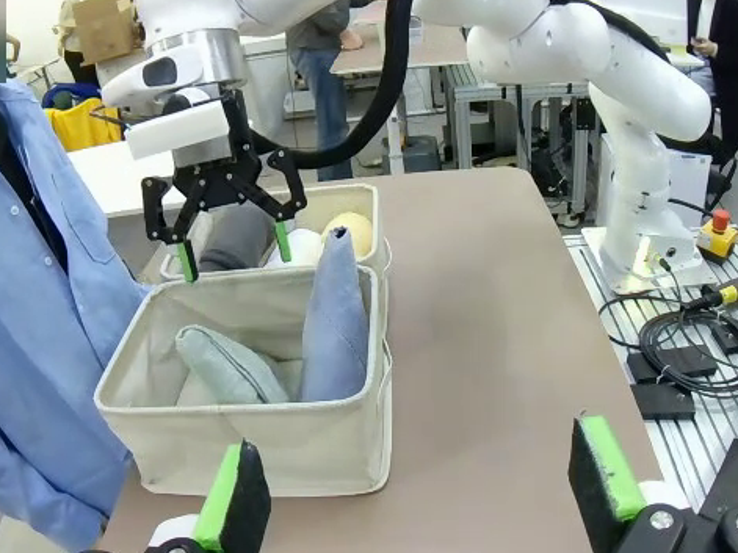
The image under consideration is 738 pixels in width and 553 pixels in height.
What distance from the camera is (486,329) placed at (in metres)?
0.75

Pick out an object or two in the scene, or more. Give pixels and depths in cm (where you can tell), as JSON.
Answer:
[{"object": "yellow roll", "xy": [354, 227]}, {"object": "baskets", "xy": [251, 423], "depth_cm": 49.3}]

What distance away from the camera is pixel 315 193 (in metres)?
0.85

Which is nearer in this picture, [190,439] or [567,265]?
[190,439]

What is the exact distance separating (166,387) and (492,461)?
1.306ft

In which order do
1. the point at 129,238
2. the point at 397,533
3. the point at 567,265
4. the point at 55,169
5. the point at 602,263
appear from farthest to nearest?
the point at 129,238 → the point at 602,263 → the point at 567,265 → the point at 55,169 → the point at 397,533

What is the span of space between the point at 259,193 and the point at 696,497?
2.172ft

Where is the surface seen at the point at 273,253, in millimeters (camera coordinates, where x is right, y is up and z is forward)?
(-142, 35, 834)

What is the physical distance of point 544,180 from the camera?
9.252 ft

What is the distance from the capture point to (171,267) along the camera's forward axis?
2.380ft

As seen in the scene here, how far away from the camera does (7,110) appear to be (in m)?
0.63

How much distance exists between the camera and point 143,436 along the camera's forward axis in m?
0.52

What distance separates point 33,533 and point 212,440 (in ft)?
4.87

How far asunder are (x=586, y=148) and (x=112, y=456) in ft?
7.97

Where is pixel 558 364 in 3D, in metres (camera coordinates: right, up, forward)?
(0.237, -0.109, 0.679)

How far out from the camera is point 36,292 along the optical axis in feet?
2.06

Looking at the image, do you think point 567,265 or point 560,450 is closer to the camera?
point 560,450

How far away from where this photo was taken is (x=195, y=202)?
1.594ft
